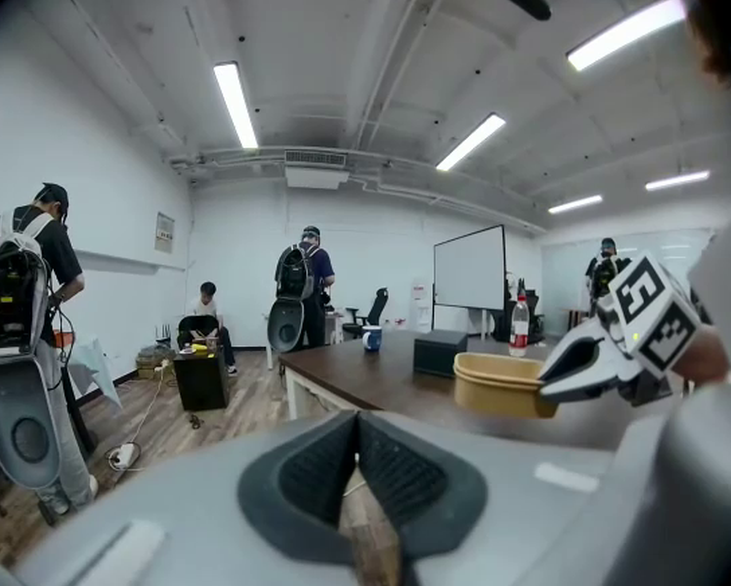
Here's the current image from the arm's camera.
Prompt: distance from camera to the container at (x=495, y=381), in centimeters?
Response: The depth is 22.8 centimeters.

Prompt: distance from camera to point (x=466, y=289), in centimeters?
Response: The depth is 251.0 centimeters.

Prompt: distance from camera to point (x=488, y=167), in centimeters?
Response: The depth is 392.5 centimeters.

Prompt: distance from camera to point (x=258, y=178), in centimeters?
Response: The depth is 321.0 centimeters.

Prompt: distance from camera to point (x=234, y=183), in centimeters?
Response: The depth is 317.2 centimeters.

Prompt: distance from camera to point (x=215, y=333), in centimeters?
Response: The depth is 198.1 centimeters.

